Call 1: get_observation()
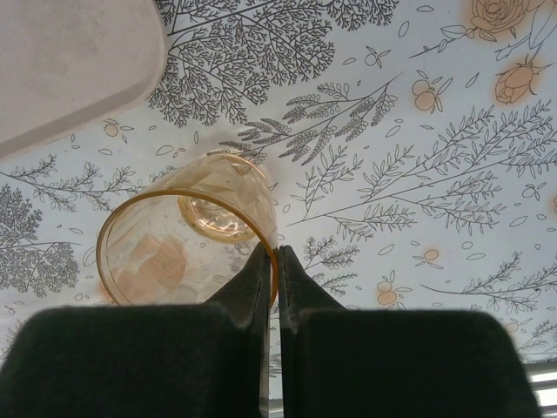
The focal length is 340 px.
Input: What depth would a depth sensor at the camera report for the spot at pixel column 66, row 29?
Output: 171 millimetres
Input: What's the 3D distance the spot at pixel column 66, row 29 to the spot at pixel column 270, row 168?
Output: 126 millimetres
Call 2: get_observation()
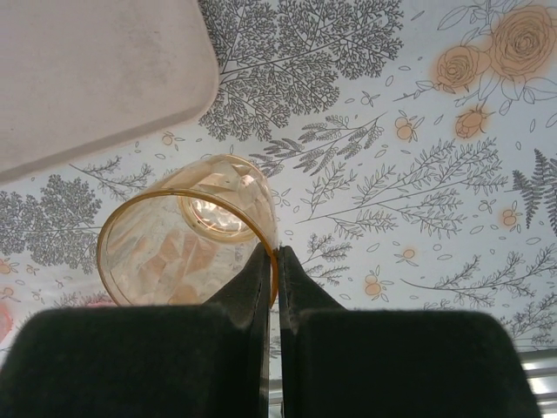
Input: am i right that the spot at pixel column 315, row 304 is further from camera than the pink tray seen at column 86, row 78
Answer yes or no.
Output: no
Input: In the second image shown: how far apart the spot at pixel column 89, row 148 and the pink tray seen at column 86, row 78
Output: 51 millimetres
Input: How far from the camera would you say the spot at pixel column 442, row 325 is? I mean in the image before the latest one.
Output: 34 millimetres
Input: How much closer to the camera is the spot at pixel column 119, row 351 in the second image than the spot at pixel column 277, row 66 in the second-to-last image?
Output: 145 millimetres
